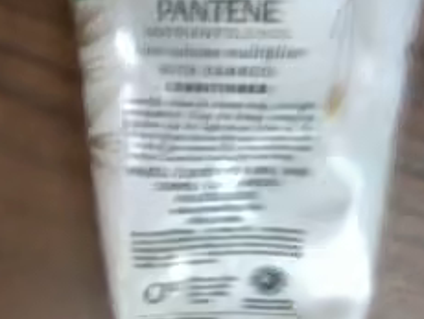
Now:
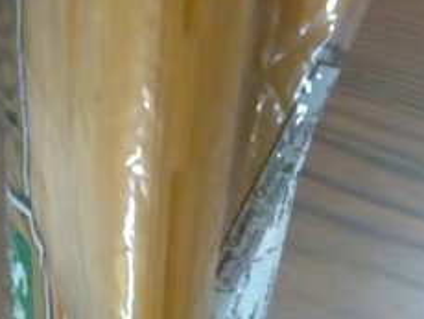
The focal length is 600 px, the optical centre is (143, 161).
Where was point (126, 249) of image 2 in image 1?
moved
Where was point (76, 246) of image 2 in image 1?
moved
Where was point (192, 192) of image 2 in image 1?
moved
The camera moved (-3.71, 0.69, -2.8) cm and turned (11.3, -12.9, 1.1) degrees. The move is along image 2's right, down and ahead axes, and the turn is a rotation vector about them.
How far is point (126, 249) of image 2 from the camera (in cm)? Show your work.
Same point in image 1: it moved, so can't triangulate
Estimated depth ~ 7.5 cm
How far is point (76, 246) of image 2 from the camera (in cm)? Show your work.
Same point in image 1: it moved, so can't triangulate
Estimated depth ~ 8.0 cm
